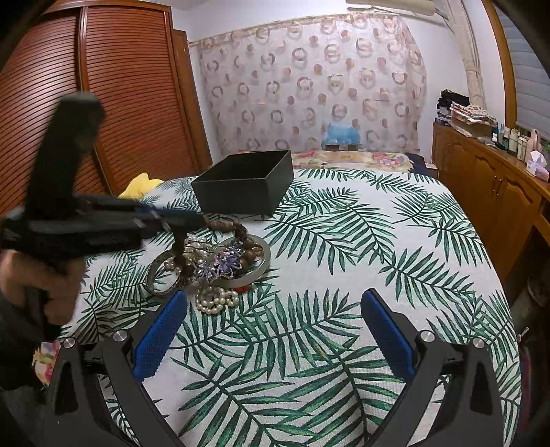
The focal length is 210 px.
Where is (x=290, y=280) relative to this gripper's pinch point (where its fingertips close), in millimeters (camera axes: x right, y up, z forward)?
(15, -10, 72)

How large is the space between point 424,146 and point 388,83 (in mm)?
733

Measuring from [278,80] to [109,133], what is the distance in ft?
5.48

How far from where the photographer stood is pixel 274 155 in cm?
36.8

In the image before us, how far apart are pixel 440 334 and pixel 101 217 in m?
0.26

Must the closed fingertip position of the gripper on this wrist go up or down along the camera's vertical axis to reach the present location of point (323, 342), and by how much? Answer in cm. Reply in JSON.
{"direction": "down", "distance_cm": 4.9}

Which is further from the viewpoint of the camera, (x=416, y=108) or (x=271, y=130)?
(x=271, y=130)

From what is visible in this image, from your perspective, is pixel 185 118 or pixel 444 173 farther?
pixel 444 173

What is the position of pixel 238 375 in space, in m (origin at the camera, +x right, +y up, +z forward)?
(-0.027, -0.108, 0.132)

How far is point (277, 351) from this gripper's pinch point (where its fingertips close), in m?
0.06

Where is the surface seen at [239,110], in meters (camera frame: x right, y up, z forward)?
(-0.376, 1.325, 2.017)

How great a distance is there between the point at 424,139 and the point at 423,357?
234.1 cm

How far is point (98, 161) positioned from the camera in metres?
0.71

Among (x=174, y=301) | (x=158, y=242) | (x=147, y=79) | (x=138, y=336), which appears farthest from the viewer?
(x=147, y=79)

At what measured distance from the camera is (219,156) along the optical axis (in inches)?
95.80

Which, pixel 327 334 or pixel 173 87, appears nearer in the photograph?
pixel 327 334

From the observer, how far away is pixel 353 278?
188 mm

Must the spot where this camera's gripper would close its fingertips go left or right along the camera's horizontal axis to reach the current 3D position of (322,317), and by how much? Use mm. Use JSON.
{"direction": "right", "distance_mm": 39}

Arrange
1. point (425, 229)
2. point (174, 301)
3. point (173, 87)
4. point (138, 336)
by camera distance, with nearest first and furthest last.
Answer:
point (138, 336) → point (174, 301) → point (425, 229) → point (173, 87)

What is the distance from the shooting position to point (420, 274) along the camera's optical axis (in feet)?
0.56

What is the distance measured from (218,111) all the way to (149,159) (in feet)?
4.69

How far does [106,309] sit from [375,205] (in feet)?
1.29

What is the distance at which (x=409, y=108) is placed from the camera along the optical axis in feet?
4.80

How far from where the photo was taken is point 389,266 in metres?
0.19

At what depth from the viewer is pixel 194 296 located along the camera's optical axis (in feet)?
0.66

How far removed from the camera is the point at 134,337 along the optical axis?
2.60 inches

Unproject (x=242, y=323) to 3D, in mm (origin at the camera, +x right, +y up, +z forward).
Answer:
(-27, -79, 170)
